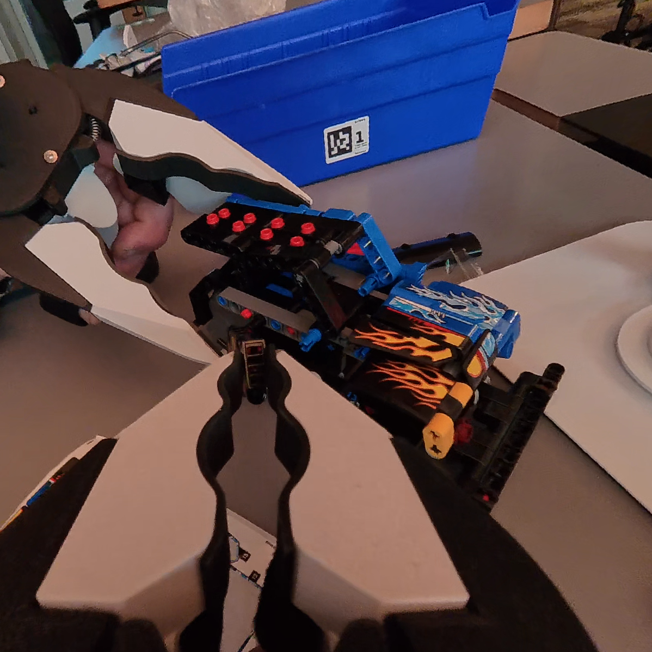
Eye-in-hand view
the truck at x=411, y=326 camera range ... 18.0 cm
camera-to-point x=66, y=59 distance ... 191.7 cm
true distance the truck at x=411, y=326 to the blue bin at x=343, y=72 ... 28.8 cm
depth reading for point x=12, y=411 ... 24.4 cm
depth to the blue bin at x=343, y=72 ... 39.0 cm
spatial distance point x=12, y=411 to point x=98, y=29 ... 207.1 cm
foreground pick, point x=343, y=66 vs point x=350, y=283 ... Point x=350, y=283
